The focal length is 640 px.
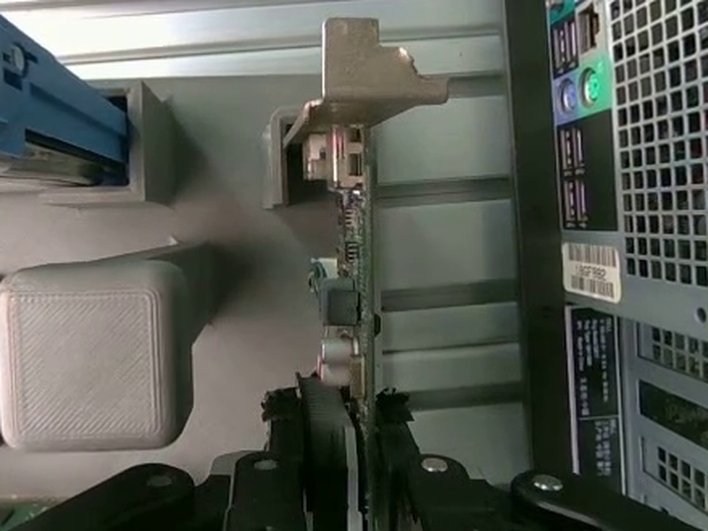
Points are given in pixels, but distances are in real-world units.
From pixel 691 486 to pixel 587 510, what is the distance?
0.137 meters

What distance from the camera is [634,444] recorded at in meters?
0.238

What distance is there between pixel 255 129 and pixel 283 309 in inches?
2.67

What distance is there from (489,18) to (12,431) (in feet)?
0.715

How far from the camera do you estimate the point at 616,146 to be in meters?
0.193

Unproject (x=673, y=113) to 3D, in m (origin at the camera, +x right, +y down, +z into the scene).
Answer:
(0.080, -0.038, 0.166)

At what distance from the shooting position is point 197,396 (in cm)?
23.7

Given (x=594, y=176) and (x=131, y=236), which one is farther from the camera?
(x=131, y=236)

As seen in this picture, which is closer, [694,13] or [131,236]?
[694,13]

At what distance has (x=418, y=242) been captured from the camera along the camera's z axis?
0.247 meters

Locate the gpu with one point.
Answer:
(358, 244)

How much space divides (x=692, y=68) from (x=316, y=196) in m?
0.122

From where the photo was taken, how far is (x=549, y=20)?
0.226 meters

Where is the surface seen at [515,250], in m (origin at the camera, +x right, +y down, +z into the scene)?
(0.059, -0.006, 0.242)

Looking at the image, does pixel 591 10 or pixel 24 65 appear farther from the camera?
pixel 591 10

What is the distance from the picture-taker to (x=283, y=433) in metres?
0.124

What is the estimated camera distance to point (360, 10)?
238 millimetres

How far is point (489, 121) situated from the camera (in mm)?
246
